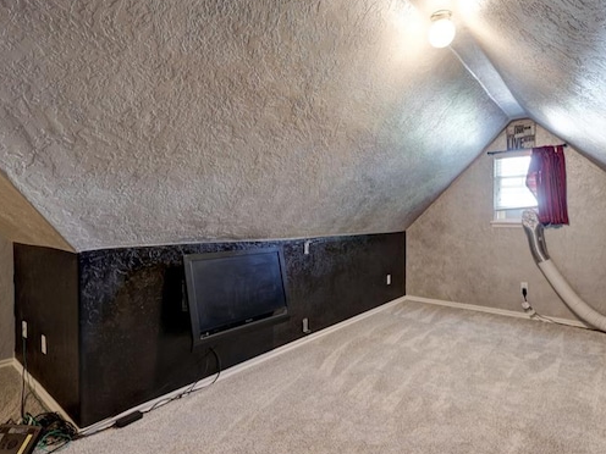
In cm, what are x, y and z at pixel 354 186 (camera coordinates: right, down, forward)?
(44, -34, 307)

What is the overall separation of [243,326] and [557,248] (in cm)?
346

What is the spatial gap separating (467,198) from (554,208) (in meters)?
0.93

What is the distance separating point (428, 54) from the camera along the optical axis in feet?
7.09

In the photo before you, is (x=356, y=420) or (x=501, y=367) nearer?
(x=356, y=420)

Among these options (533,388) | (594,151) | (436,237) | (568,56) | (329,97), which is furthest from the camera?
(436,237)

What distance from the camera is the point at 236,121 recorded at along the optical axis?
1793 millimetres

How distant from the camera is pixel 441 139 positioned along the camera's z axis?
3287mm

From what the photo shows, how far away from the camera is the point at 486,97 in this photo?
314 centimetres

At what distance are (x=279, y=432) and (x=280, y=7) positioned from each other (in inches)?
80.8

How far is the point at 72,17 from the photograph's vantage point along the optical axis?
44.5 inches

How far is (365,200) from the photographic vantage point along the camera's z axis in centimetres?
345

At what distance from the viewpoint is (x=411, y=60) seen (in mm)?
2119

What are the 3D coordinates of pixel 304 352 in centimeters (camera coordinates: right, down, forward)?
(2, 107, 318)

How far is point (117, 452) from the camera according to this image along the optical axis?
189 centimetres

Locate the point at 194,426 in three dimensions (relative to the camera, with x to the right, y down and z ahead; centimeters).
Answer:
(-60, 111, 210)

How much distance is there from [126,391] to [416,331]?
103 inches

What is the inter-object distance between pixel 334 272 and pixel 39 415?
2520 millimetres

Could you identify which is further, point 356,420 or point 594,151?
point 594,151

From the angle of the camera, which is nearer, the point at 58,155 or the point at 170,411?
the point at 58,155

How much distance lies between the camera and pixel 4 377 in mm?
2864

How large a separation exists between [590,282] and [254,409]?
3.64m

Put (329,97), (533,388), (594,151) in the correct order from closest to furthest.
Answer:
(329,97)
(533,388)
(594,151)
